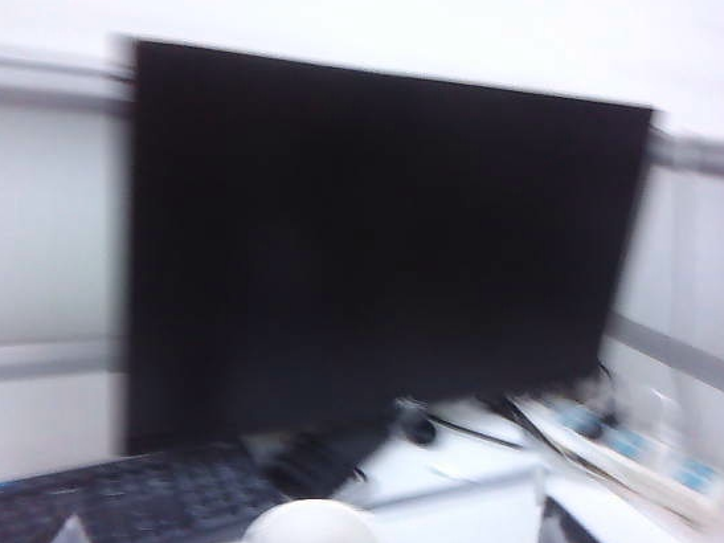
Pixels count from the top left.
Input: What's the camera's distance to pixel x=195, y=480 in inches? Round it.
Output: It's roughly 21 inches from the lens.
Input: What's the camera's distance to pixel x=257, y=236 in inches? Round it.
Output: It's roughly 19 inches from the lens.
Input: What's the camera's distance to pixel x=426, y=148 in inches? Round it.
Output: It's roughly 20 inches from the lens.
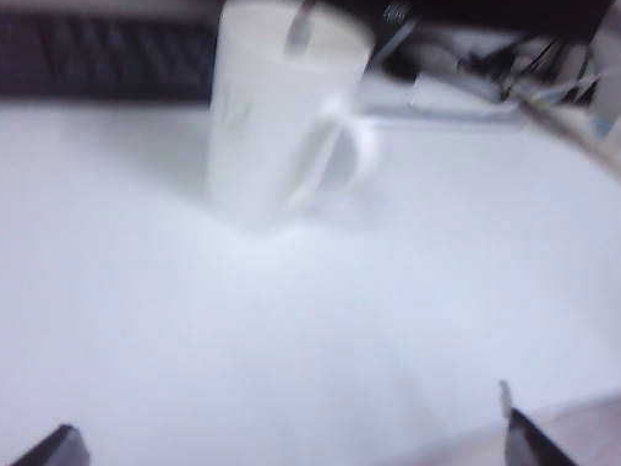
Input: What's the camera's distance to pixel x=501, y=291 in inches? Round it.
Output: It's roughly 14 inches from the lens.
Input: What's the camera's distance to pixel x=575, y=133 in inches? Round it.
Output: It's roughly 24 inches from the lens.
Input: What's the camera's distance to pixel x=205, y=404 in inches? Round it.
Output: It's roughly 10 inches from the lens.
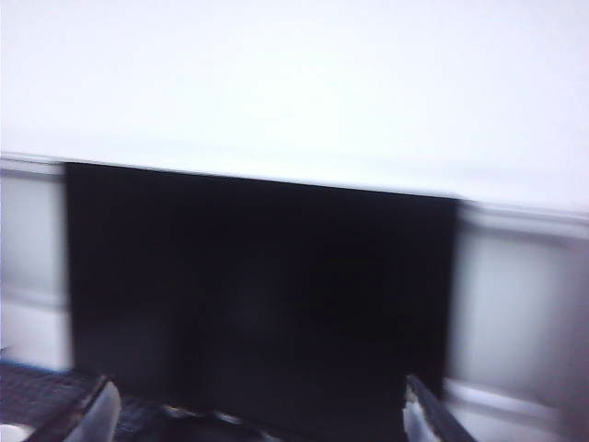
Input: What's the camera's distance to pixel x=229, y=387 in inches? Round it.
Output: It's roughly 22 inches from the lens.
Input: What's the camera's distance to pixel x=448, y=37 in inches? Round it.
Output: It's roughly 23 inches from the lens.
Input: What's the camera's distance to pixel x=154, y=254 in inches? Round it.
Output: It's roughly 22 inches from the lens.
